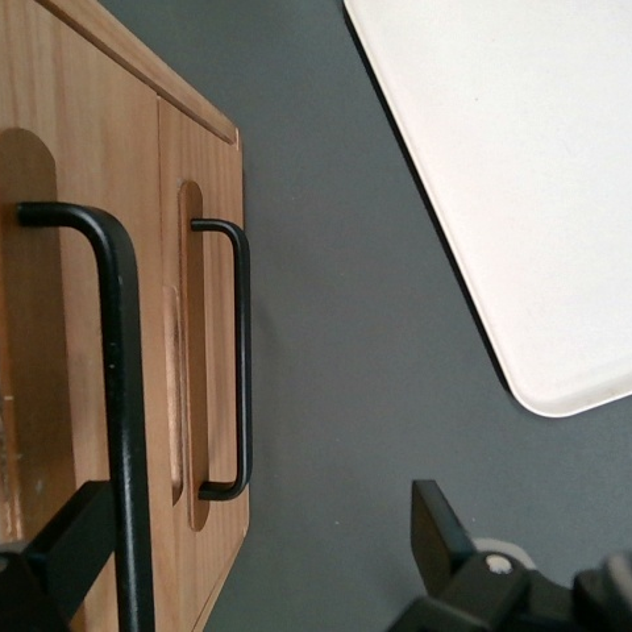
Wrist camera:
which way to nudge the arm for the bottom drawer at <207, 356>, left or right
Answer in a sentence.
With respect to the fingers, the bottom drawer at <207, 356> is located on the left.
which way to nudge the arm for the matching thin handle at <240, 356>, left or right
Answer in a sentence.
With respect to the fingers, the matching thin handle at <240, 356> is located on the left.
Does the hand have to go higher or lower in its camera image to point at the matching thin handle at <240, 356>? Answer in a sentence.
Per the wrist feed, pointing the jaws at the matching thin handle at <240, 356> needs a move up.
I'm the arm. In my wrist camera, how far is the bottom drawer at <207, 356> above or below where I'm pointing? Answer in a sentence.
Relative to where the jaws point in the wrist view, the bottom drawer at <207, 356> is 0.8 cm up.
Ignoring left-right and up-down, how far ahead of the fingers along the gripper's axis is the matching thin handle at <240, 356>? Answer in a sentence.
To be level with the matching thin handle at <240, 356>, the gripper must still advance 14.6 cm.
